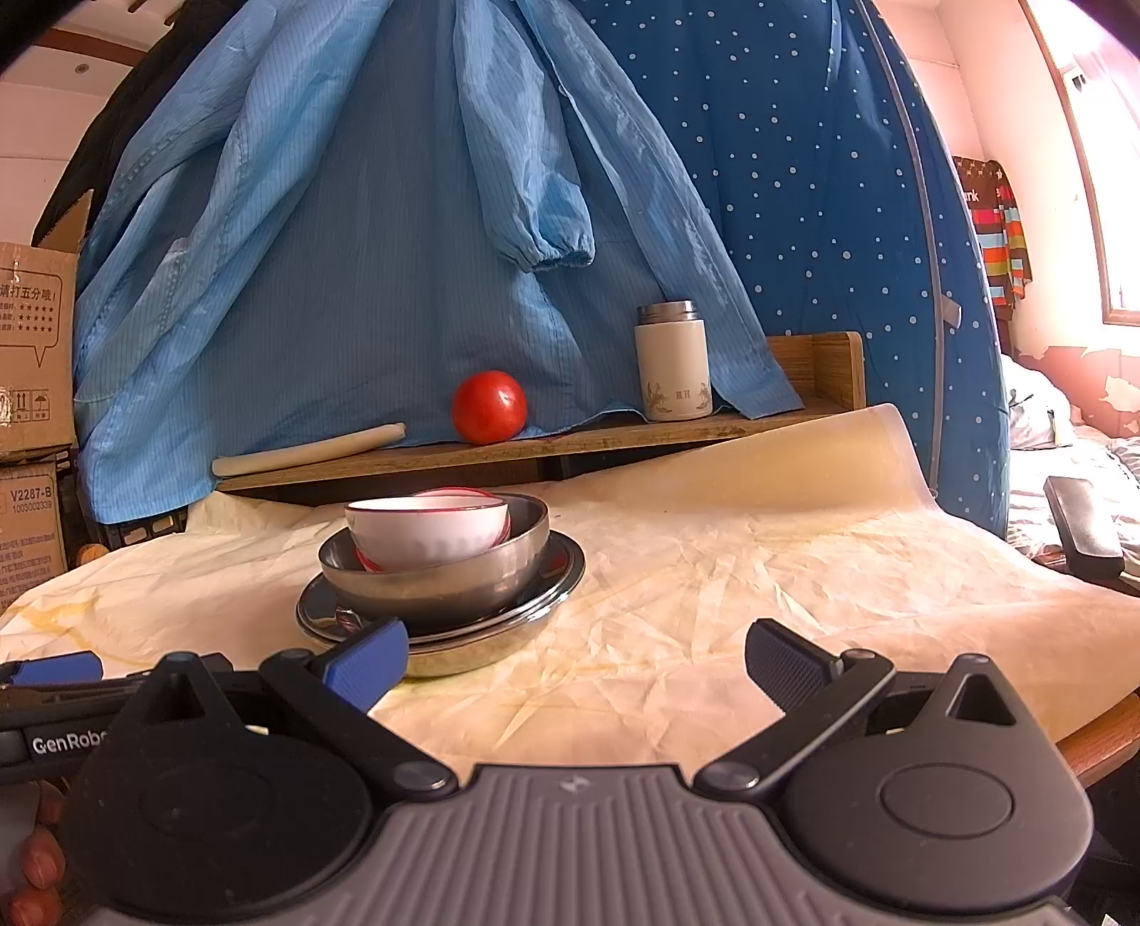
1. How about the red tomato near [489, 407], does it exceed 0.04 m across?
yes
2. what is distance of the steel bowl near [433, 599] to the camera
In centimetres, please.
The estimated depth of the steel bowl near [433, 599] from the camera is 22.7 cm.
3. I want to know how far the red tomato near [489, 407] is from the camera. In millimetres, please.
The camera is separated from the red tomato near [489, 407] by 464 mm.
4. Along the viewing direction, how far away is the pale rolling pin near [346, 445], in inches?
From the viewpoint of this photo, the pale rolling pin near [346, 445] is 20.4 in away.
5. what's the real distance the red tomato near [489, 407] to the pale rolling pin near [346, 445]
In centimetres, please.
The pale rolling pin near [346, 445] lies at a distance from the red tomato near [489, 407] of about 17.5 cm.
